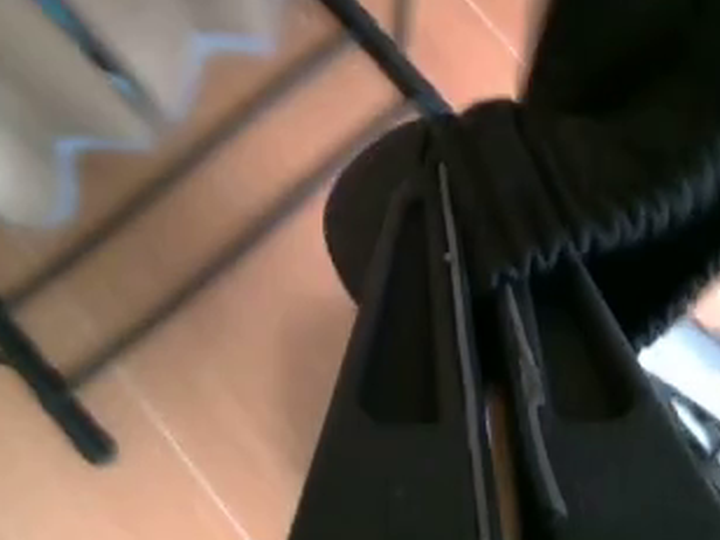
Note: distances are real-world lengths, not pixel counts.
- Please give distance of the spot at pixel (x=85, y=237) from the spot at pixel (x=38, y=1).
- Approximately 0.50 metres.
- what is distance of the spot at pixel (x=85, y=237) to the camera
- Approximately 1.28 metres.
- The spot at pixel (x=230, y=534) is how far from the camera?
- Approximately 1.20 metres.
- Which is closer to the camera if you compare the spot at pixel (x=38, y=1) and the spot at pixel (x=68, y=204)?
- The spot at pixel (x=38, y=1).
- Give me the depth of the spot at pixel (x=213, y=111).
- Approximately 1.31 metres.
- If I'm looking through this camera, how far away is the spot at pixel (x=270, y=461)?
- Approximately 1.22 metres.
